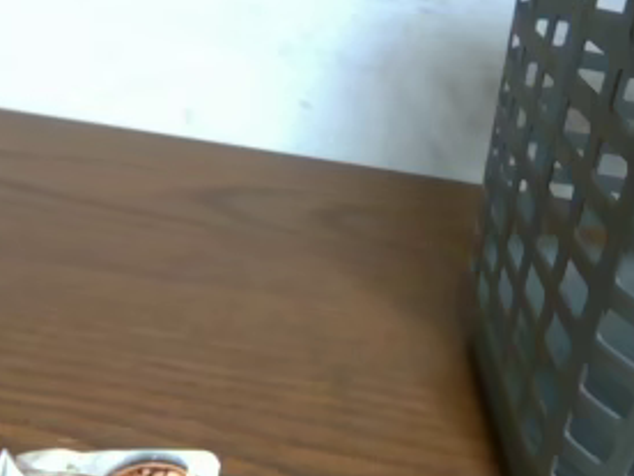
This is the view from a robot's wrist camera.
(1) What's farther from the viewpoint: pixel (120,463) or pixel (148,412)? Answer in a sentence.
Solution: Of the two, pixel (120,463) and pixel (148,412), the farther is pixel (148,412).
(2) whats closer to the camera pixel (559,104) or pixel (311,88)
Answer in a sentence.
Solution: Weighing pixel (559,104) against pixel (311,88) for camera distance, the nearer is pixel (559,104).
(3) How much distance separates the camera from pixel (327,440)? Answer in a sentence.
Solution: The depth of pixel (327,440) is 347 millimeters.
(4) Distance from pixel (515,54) to pixel (327,440)? Answer in a sentence.
Solution: The distance from pixel (327,440) to pixel (515,54) is 205 millimeters.
(5) depth of pixel (515,54)
Answer in a sentence.
Solution: The photo places pixel (515,54) at a depth of 359 millimeters.
(6) Q: distance between pixel (120,463) and pixel (311,88)? Answer in a sentence.
Solution: Measured in 3D, the distance from pixel (120,463) to pixel (311,88) is 405 millimeters.
(7) How much distance separates the camera from pixel (288,373)? Answer in a sentence.
Solution: Pixel (288,373) is at a depth of 385 millimeters.
